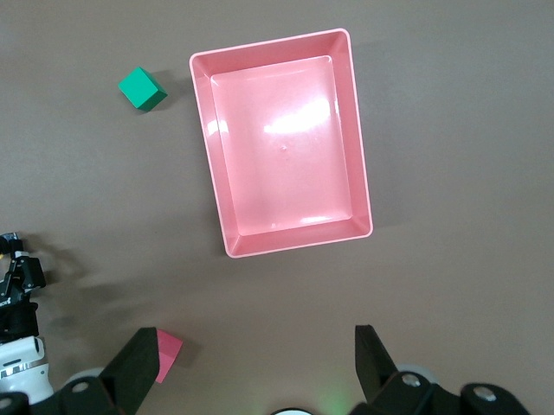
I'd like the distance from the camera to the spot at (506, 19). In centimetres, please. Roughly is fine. 57 centimetres
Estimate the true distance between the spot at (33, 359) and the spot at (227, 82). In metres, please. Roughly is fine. 0.53 metres
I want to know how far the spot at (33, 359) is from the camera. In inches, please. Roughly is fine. 19 inches
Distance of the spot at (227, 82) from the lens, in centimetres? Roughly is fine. 59 centimetres
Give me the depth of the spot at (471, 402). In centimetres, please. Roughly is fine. 9 centimetres
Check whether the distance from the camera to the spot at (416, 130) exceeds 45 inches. no
